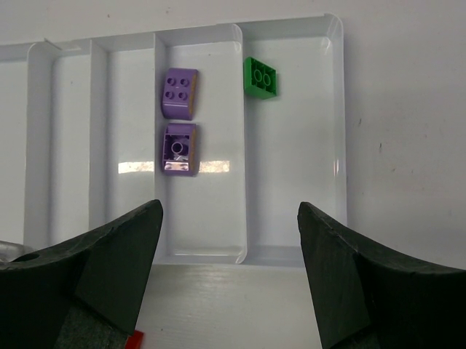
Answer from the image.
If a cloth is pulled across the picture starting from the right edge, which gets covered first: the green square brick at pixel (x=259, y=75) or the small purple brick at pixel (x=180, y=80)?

the green square brick

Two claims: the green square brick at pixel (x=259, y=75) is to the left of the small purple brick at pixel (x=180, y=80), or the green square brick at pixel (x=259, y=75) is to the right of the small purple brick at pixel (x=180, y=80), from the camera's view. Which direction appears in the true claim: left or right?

right

